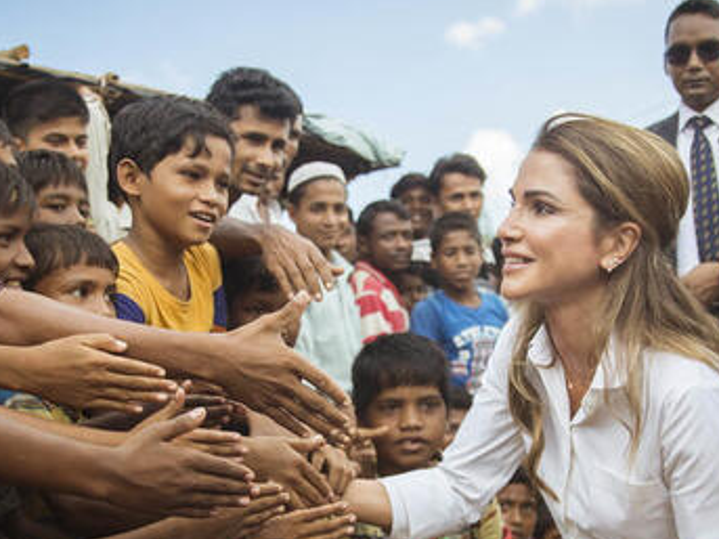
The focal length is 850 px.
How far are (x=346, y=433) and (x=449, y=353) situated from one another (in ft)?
9.30

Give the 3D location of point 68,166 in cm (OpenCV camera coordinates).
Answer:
(-123, -43, 367)

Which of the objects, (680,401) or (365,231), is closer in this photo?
(680,401)

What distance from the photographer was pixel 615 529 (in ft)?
7.37

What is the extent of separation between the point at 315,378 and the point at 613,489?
33.9 inches

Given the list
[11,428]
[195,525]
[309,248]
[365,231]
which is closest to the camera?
[11,428]

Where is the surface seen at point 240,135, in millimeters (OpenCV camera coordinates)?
(-619, -691, 4494)

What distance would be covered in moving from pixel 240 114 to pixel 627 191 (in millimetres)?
2561

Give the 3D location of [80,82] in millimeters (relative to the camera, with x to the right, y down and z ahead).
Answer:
(-1951, -1298, 6112)

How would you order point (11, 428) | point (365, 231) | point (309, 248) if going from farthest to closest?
point (365, 231) > point (309, 248) > point (11, 428)

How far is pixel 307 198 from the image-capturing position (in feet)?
17.8

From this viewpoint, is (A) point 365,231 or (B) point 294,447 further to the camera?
(A) point 365,231

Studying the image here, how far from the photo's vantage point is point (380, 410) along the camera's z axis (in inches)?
143

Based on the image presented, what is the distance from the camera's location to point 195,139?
3245mm

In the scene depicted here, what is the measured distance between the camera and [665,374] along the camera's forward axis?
7.27 feet

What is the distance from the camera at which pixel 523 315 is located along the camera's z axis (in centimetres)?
273

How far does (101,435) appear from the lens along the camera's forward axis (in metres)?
2.05

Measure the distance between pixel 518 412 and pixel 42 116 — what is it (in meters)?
2.95

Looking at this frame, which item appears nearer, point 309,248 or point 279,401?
point 279,401

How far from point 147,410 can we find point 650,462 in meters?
1.42

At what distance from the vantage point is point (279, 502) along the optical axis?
2.27 m

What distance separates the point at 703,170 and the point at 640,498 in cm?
243

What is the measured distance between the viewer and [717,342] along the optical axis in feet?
7.87
